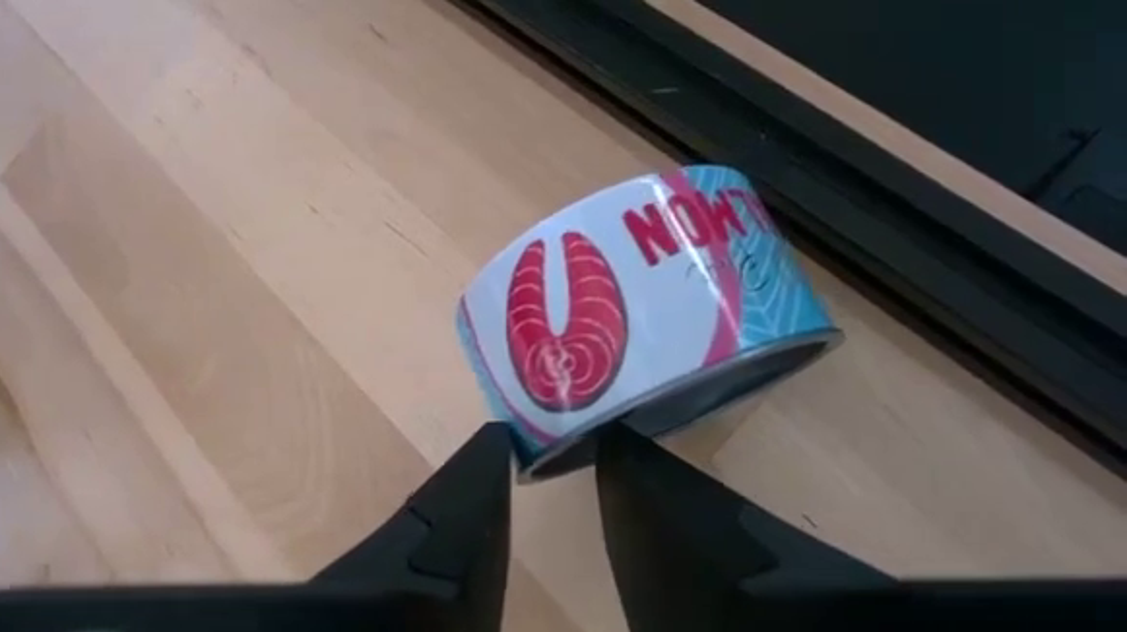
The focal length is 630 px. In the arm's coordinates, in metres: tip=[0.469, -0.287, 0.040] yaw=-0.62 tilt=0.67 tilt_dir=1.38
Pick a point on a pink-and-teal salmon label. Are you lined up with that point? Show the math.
Pink-and-teal salmon label: at (650, 318)
Going straight down, the gripper lands at: (564, 455)
Error right in the image ≈ 0.017 m
Error up in the image ≈ 0.017 m
Image right, in the arm's axes = (cos(yaw), sin(yaw)) = (cos(-0.62), sin(-0.62)) = (0.814, -0.581)
Image up, in the arm's axes = (-sin(yaw), cos(yaw)) = (0.581, 0.814)
Move = error right × image right + error up × image up = 0.017 × (0.814, -0.581) + 0.017 × (0.581, 0.814) = (0.024, 0.004) m
Goal = tip + move = (0.469, -0.287) + (0.024, 0.004) = (0.493, -0.283) m
Length of the move = √(0.024² + 0.004²) = 0.024 m
Lined up (within 0.02 m)? 0.024 ≥ 0.02, so no
